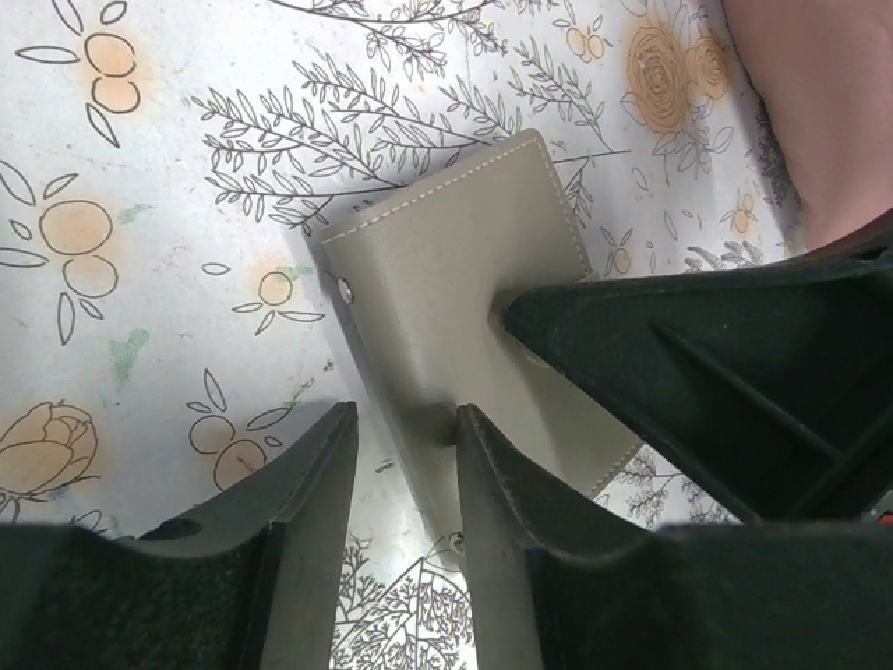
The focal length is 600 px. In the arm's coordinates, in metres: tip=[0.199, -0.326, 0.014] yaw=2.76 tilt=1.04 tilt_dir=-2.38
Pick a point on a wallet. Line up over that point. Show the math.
Wallet: at (468, 240)
Spot straight below the gripper: (407, 416)
Offset right in the picture ≈ 0.014 m
Offset up in the picture ≈ 0.045 m
Picture right, in the arm's axes = (cos(yaw), sin(yaw)) = (cos(2.76), sin(2.76)) = (-0.928, 0.372)
Picture up, in the arm's axes = (-sin(yaw), cos(yaw)) = (-0.372, -0.928)
Move = offset right × picture right + offset up × picture up = 0.014 × (-0.928, 0.372) + 0.045 × (-0.372, -0.928) = (-0.030, -0.037) m
Target = tip + move = (0.199, -0.326) + (-0.030, -0.037) = (0.169, -0.363) m
Length of the move = √((-0.030)² + (-0.037)²) = 0.048 m
Lined up to begin with (within 0.02 m)? 0.048 ≥ 0.02, so no
